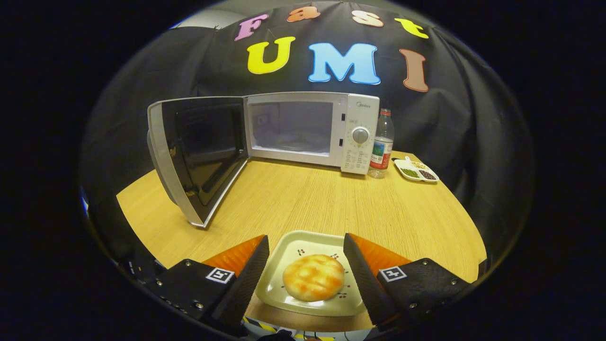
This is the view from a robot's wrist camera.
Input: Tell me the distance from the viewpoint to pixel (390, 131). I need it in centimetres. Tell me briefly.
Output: Depth: 35.6 cm.
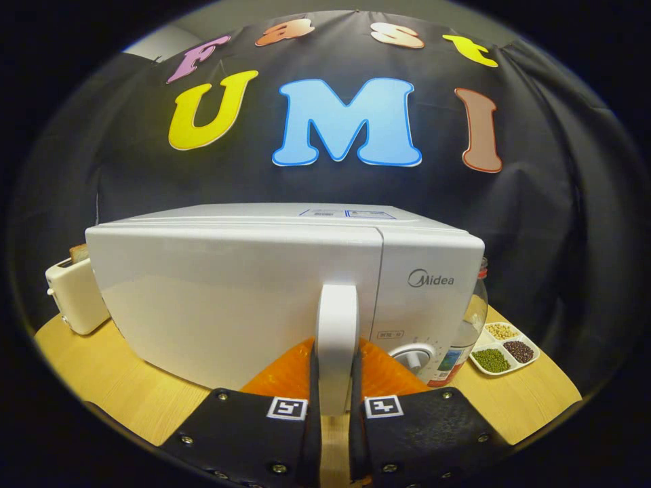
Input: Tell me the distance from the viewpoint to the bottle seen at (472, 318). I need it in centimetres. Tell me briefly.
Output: Depth: 16.5 cm.
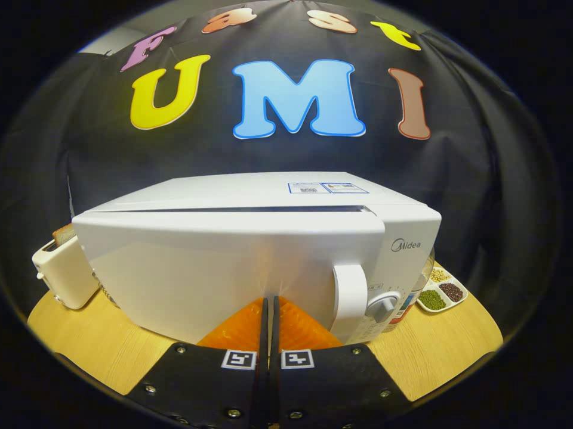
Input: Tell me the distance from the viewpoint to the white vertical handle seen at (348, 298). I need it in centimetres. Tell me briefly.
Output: Depth: 11.0 cm.
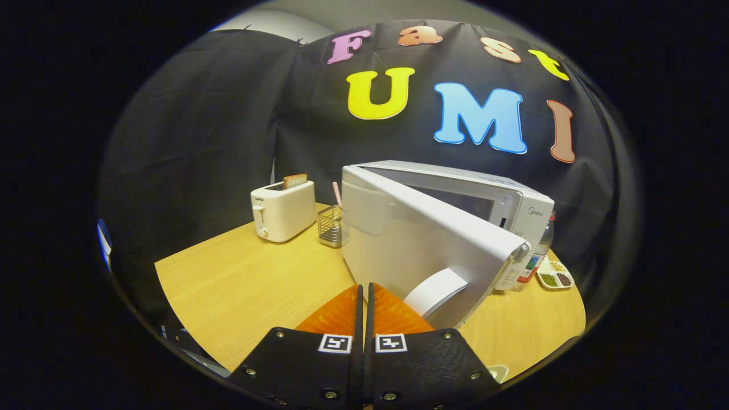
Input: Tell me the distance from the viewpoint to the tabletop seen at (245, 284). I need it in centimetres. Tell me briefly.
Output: Depth: 32.2 cm.
